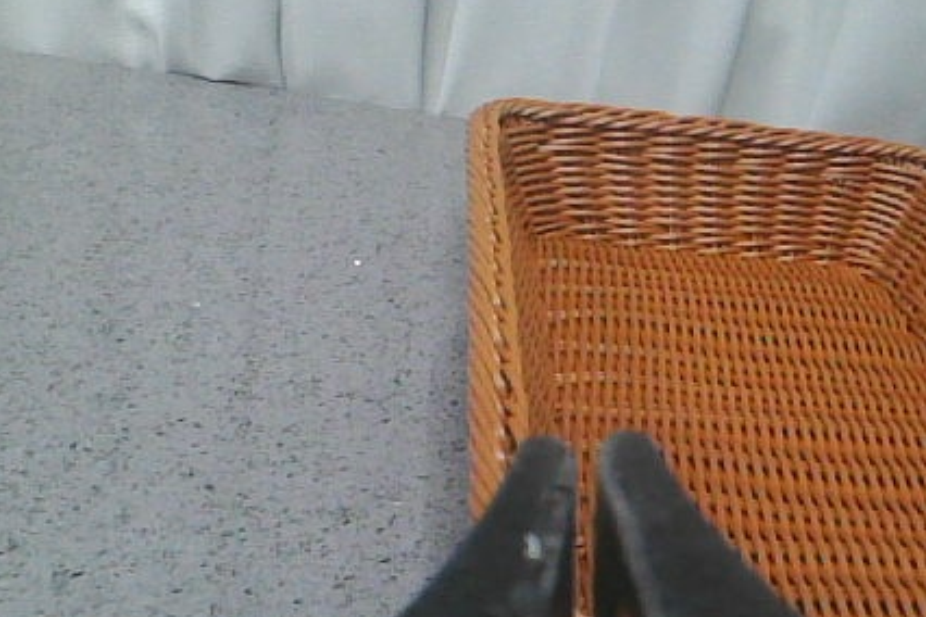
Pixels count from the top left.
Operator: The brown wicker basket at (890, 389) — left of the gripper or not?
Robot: no
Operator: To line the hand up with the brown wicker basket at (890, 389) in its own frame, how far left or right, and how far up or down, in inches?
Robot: 5.0 inches to the right; 5.0 inches down
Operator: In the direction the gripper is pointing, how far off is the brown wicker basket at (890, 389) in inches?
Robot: around 11.2 inches
